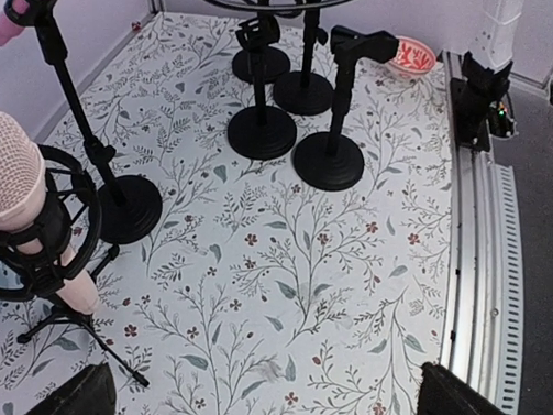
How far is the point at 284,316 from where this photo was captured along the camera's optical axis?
1.459 ft

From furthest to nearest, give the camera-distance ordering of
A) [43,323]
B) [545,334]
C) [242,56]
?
[242,56]
[545,334]
[43,323]

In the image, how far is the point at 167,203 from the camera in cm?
52.6

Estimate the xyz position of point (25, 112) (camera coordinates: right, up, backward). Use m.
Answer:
(-0.456, 0.172, -0.564)

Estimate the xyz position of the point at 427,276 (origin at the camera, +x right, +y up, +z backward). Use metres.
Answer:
(0.204, -0.094, -0.477)

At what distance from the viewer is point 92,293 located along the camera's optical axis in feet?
0.956

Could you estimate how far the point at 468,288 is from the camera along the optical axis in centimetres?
46.7

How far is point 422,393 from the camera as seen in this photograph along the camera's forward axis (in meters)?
0.091

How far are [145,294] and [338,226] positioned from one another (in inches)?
10.76

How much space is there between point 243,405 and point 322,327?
0.133 metres

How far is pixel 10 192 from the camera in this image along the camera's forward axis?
0.140 m

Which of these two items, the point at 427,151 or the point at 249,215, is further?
the point at 427,151

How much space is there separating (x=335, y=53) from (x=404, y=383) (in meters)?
0.390

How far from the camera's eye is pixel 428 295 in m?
0.462

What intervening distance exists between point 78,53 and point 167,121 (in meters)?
0.285

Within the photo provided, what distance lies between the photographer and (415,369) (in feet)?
1.343

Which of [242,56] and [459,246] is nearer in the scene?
[459,246]

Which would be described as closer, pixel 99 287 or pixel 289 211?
pixel 99 287

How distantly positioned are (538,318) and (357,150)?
382 mm

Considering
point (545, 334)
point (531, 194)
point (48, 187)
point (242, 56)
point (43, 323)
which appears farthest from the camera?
point (242, 56)

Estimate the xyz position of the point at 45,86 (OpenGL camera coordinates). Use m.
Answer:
(-0.439, 0.230, -0.597)

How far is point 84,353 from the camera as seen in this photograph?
40.2 cm

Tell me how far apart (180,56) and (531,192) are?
0.730m
